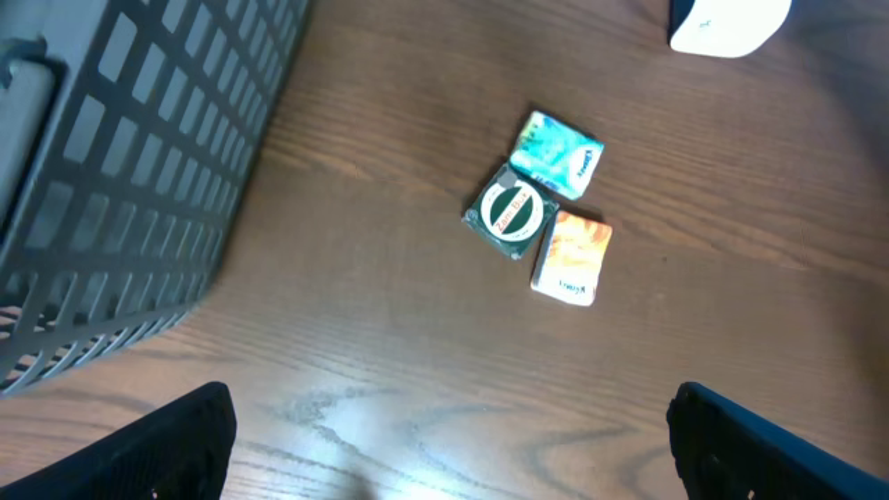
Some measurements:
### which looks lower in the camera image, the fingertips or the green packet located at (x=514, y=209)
The fingertips.

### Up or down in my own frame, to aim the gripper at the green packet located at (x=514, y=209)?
Down.

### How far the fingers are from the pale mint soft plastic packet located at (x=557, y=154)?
0.343m.

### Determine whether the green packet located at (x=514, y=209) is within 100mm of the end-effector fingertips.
No.

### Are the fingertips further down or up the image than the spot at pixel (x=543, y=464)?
Up.

